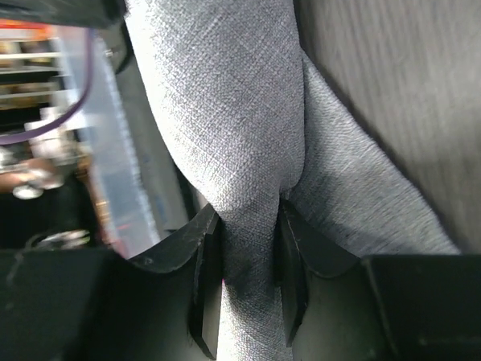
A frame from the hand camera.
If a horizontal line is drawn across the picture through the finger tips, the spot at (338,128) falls above it.
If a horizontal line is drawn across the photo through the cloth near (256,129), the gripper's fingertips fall below it.
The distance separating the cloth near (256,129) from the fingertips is 0.05 metres.
